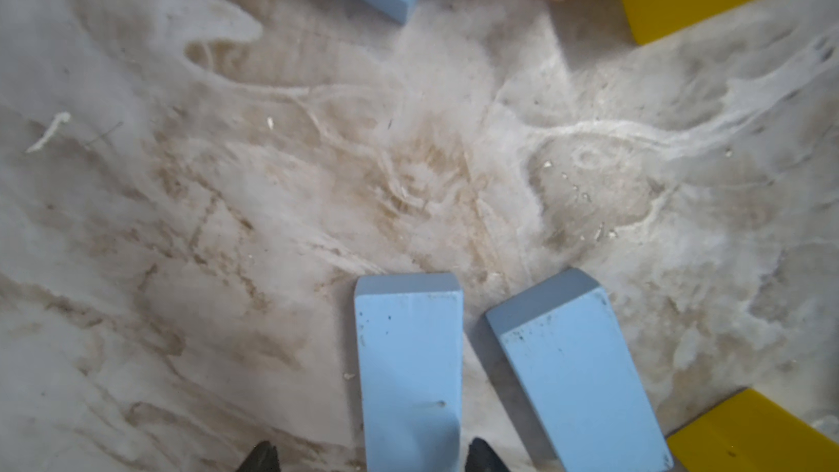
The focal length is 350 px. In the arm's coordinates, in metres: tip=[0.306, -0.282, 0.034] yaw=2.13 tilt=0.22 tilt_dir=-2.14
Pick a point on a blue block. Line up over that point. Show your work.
Blue block: pixel (408, 379)
Going straight down, the gripper lands at: (376, 430)
Gap right in the picture ≈ 0.009 m
Gap up in the picture ≈ 0.017 m
Picture right, in the arm's axes = (cos(yaw), sin(yaw)) = (cos(2.13), sin(2.13)) = (-0.531, 0.848)
Picture up, in the arm's axes = (-sin(yaw), cos(yaw)) = (-0.848, -0.531)
Move = gap right * picture right + gap up * picture up = 0.009 * (-0.531, 0.848) + 0.017 * (-0.848, -0.531) = (-0.019, -0.001) m
Target = tip + move = (0.306, -0.282) + (-0.019, -0.001) = (0.287, -0.283) m
Distance to move = sqrt((-0.019)^2 + (-0.001)^2) = 0.019 m
Already lined up (within 0.02 m)? 0.019 < 0.02, so yes
